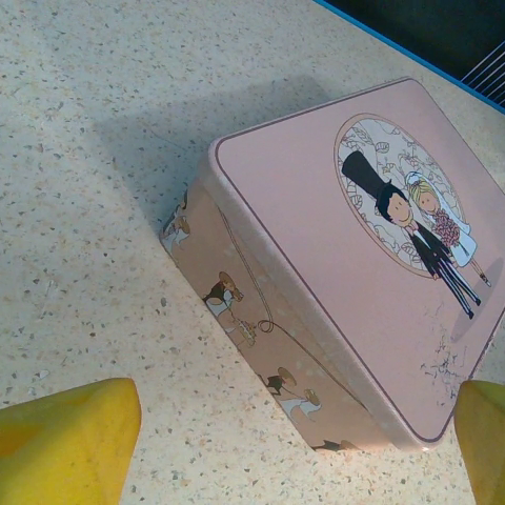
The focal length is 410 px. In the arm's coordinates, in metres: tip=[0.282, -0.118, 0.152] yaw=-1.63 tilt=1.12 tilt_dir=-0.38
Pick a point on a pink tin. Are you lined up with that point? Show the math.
Pink tin: at (375, 264)
Where the gripper would land if it went straight down: (133, 451)
Offset right in the image ≈ 0.084 m
Offset up in the image ≈ 0.088 m
Image right, in the arm's axes = (cos(yaw), sin(yaw)) = (cos(-1.63), sin(-1.63)) = (-0.059, -0.998)
Image up, in the arm's axes = (-sin(yaw), cos(yaw)) = (0.998, -0.059)
Move = offset right · image right + offset up · image up = 0.084 · (-0.059, -0.998) + 0.088 · (0.998, -0.059) = (0.083, -0.089) m
New position = tip + move = (0.282, -0.118) + (0.083, -0.089) = (0.365, -0.207) m
Distance to move = √(0.083² + (-0.089)²) = 0.122 m
Lined up (within 0.02 m)? 0.122 ≥ 0.02, so no
